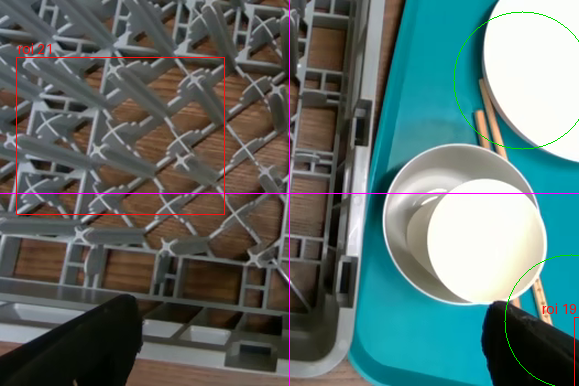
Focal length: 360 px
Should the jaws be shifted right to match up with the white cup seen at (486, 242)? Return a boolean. True
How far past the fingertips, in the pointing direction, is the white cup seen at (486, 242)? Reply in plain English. Along the gripper's pointing direction, the white cup seen at (486, 242) lies ahead of the fingertips by 13.2 cm.
